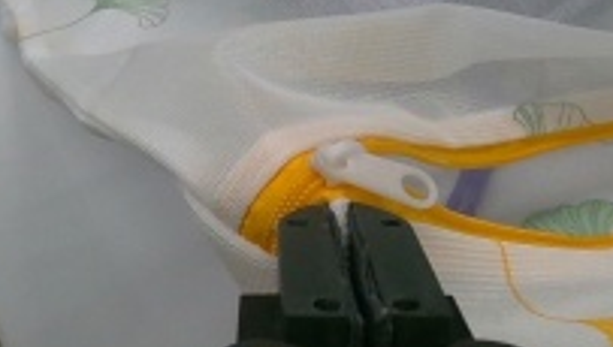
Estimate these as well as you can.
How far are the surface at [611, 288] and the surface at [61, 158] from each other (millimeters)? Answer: 187 millimeters.
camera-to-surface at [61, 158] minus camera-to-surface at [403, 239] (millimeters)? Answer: 150 millimeters.
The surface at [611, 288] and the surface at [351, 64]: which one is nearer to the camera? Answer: The surface at [351, 64].
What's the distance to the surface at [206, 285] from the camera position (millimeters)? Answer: 198 millimeters.
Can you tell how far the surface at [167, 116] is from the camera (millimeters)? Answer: 122 millimeters.
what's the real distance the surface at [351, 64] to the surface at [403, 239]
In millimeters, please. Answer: 68 millimeters.
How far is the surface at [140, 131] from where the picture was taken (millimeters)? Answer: 123 millimeters.
